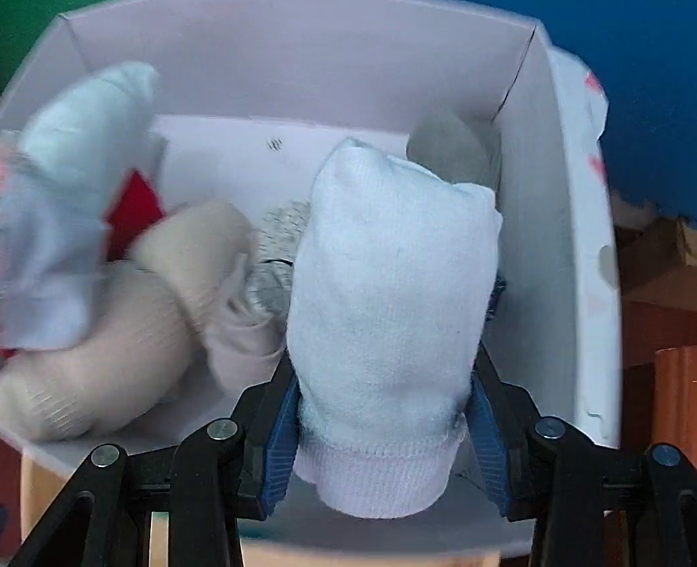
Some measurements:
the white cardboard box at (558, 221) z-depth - 0.141m
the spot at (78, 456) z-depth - 0.115m
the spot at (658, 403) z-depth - 0.208m
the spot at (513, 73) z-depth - 0.200m
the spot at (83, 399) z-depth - 0.131m
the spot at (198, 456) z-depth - 0.072m
